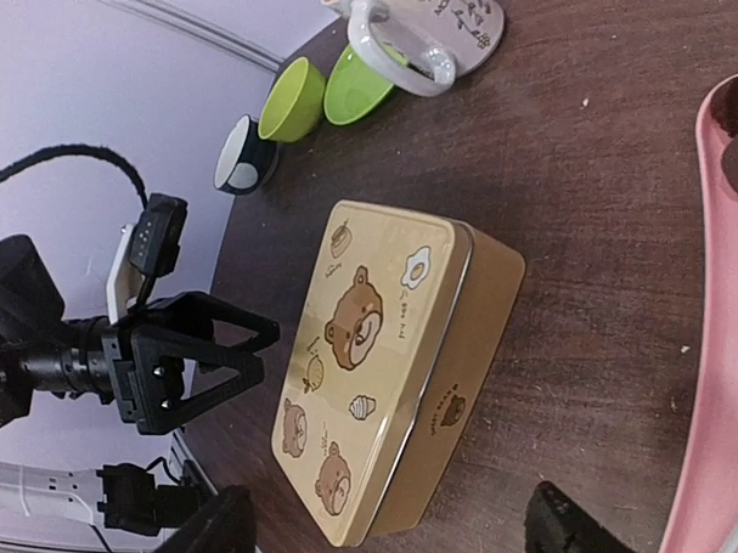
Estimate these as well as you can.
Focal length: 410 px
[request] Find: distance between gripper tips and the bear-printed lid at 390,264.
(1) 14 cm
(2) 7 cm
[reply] (1) 14 cm
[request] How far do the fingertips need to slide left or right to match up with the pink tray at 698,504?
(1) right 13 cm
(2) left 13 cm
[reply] (1) right 13 cm
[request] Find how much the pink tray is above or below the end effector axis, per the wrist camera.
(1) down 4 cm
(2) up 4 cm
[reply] (1) down 4 cm
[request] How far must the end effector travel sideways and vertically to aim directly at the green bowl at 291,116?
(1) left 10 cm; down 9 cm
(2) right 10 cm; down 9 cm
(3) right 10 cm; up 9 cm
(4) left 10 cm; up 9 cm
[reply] (4) left 10 cm; up 9 cm
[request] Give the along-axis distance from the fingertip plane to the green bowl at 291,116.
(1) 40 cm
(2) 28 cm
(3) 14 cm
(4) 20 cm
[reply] (1) 40 cm
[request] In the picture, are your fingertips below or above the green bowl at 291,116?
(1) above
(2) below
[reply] (2) below
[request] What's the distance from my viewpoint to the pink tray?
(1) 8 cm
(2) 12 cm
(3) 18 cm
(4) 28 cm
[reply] (2) 12 cm
